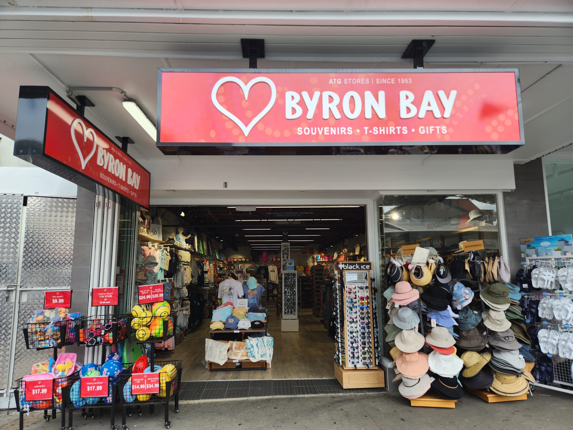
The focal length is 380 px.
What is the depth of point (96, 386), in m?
4.18
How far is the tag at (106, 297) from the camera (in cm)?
457.0
